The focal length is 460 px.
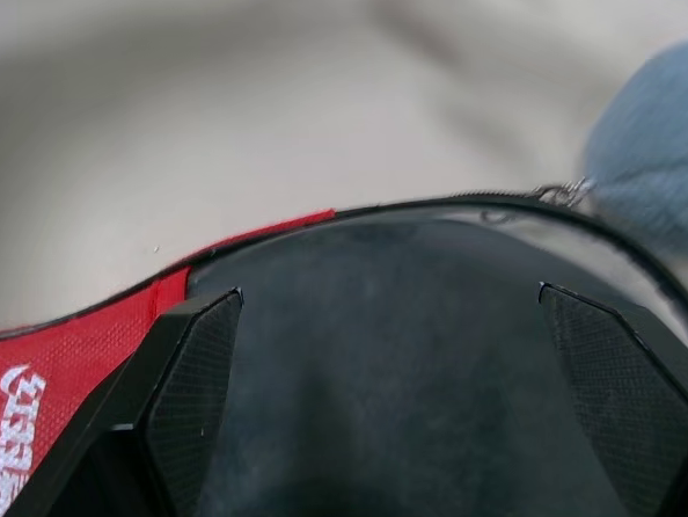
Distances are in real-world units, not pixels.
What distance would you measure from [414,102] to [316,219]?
0.282ft

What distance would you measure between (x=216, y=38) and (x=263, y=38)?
0.023 metres

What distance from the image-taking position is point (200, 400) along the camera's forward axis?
0.249 feet

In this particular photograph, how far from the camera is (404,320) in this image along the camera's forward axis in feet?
0.445

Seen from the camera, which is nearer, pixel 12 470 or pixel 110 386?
pixel 110 386

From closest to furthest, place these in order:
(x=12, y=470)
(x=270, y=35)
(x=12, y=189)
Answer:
1. (x=12, y=470)
2. (x=12, y=189)
3. (x=270, y=35)

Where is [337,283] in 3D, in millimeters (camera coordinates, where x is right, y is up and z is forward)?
(-2, -8, 139)

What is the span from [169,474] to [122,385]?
14mm

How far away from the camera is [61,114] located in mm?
185

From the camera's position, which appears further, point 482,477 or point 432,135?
point 432,135

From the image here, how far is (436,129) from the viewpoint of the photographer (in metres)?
0.205

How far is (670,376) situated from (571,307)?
0.028 m

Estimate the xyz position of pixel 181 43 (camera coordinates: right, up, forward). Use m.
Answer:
(-0.077, 0.102, 0.216)

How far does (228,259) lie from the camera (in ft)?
0.457

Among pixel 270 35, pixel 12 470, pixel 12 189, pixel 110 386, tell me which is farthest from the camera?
pixel 270 35

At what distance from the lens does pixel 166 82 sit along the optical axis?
20.2 centimetres

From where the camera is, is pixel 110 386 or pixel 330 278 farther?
pixel 330 278

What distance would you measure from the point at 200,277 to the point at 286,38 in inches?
5.81

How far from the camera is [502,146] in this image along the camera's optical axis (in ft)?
0.664

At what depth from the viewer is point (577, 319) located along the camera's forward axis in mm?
89

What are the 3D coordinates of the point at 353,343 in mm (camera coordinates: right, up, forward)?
(3, -25, 132)

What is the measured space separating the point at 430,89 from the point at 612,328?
0.558ft

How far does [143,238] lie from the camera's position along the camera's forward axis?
0.159m
